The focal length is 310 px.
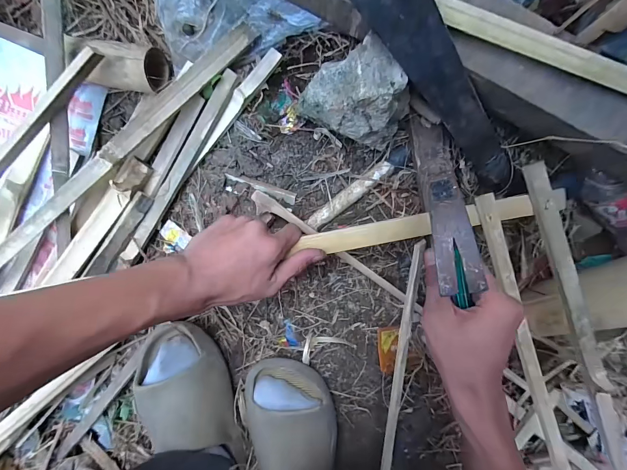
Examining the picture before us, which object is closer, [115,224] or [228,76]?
[228,76]

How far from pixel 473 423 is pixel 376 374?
179 mm

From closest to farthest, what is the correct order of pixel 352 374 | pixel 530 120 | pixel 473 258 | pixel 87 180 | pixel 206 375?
pixel 473 258
pixel 530 120
pixel 87 180
pixel 206 375
pixel 352 374

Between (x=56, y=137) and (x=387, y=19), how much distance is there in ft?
1.122

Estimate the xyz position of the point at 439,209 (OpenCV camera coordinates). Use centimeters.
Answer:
(8.8, -1.8, 21.5)

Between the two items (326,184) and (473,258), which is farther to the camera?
(326,184)

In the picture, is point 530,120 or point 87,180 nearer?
point 530,120

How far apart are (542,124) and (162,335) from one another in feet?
1.577

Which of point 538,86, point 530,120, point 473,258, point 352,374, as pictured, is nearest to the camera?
point 473,258

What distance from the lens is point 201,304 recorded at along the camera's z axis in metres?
0.273

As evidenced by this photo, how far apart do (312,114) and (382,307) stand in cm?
25.6

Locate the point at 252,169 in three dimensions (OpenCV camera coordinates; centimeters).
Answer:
(-7.2, -7.8, 36.7)

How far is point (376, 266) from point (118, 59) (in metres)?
0.361

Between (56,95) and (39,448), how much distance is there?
0.493 metres

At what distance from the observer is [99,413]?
43.6 centimetres

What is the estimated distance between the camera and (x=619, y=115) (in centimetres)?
27.0

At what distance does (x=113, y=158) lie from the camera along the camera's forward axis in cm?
32.7

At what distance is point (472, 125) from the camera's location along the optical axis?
1.034 feet

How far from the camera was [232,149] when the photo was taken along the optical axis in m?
0.363

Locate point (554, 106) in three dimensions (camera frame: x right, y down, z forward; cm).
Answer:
(21.1, -11.2, 26.9)

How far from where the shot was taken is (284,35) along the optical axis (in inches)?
12.91

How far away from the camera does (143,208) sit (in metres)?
0.368

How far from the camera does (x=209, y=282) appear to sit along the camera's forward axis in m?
0.273
